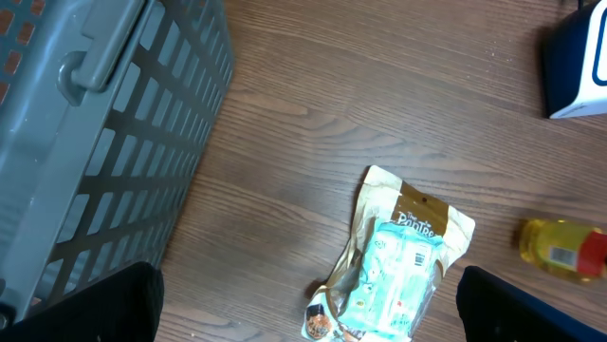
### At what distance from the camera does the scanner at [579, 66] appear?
34.1 centimeters

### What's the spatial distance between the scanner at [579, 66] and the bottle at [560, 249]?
20.4 centimeters

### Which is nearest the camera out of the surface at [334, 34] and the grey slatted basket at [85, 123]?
the grey slatted basket at [85, 123]

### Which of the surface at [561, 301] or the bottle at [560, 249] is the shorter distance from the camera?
the bottle at [560, 249]

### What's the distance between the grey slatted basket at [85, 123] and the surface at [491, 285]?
16.8 centimeters

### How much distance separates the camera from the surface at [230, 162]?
39.4 centimeters

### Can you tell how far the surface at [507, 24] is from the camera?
40.8 centimeters

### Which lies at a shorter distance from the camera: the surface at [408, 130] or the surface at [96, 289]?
the surface at [96, 289]

